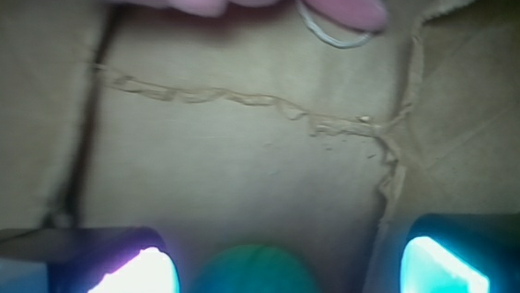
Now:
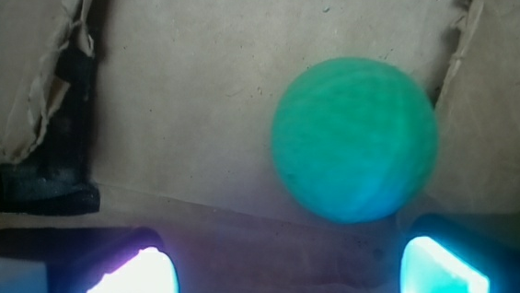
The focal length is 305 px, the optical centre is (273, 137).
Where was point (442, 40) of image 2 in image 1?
[376, 192]
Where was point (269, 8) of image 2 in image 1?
[225, 176]
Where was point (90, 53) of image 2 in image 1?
[70, 227]
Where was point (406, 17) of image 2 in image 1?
[343, 175]
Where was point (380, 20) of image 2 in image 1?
[321, 179]
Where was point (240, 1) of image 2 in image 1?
[200, 171]
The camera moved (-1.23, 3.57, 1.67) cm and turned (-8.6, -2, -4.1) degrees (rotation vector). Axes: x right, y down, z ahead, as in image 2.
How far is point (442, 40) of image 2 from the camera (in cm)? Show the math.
In image 1: (376, 192)
Lens distortion: too large to triangulate
Depth by eye ~ 9.0 cm
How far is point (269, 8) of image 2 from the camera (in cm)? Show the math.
In image 1: (225, 176)
Lens distortion: small
With the camera's turn undone = (225, 176) rotated by (8.6, 2, 4.1) degrees = (235, 127)
Disparity in y = 127 - 8 = 119 px
Pixels from centre = 127 - 137 = -10 px
Depth = (focal length * move down - pixels from centre * move ahead) / disparity = (305 * 3.57 - (-10) * 1.67) / 119 = (1088.85 - (-16.7)) / 119 = 1105.55 / 119 = 9.3 cm
